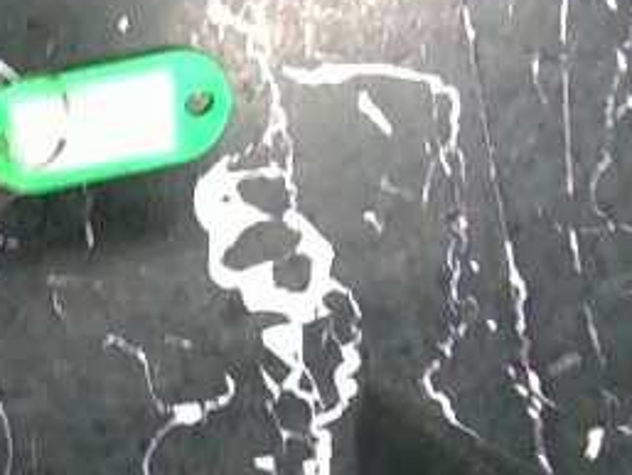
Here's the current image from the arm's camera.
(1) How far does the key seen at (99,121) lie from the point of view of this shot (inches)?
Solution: Roughly 7.1 inches.
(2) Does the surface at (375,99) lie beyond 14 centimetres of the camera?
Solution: Yes.
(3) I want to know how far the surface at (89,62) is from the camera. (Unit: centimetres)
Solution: About 17.8 centimetres from the camera.
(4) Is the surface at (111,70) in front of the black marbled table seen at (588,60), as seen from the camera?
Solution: Yes.
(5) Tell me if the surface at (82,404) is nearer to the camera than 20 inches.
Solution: Yes.
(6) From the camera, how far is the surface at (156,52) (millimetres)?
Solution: Roughly 180 millimetres from the viewpoint.
